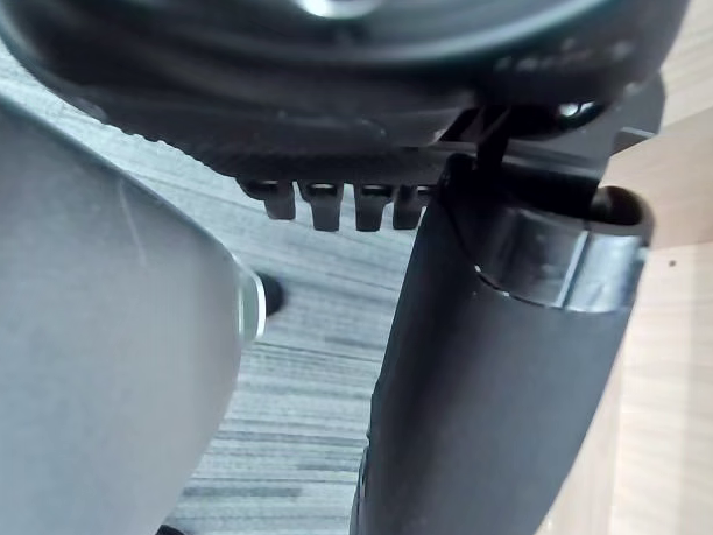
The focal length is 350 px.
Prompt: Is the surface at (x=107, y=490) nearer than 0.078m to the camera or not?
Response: no

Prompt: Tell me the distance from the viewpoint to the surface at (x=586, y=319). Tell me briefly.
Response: Estimated at 0.040m.

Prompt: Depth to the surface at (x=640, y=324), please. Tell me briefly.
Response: 0.630m.

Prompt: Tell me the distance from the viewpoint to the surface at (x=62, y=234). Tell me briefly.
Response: It's about 0.090m away.

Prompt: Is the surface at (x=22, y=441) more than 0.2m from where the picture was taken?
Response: no

